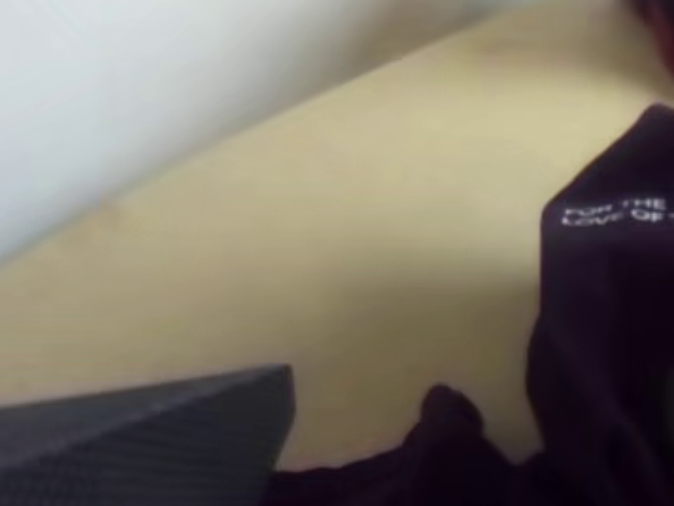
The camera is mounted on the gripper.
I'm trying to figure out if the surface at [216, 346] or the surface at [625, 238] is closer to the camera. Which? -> surface at [625, 238]
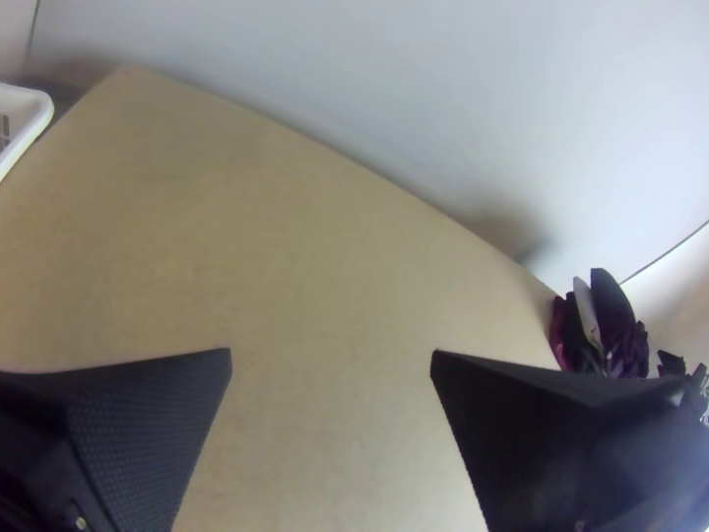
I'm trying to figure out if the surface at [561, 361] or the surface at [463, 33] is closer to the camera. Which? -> surface at [463, 33]
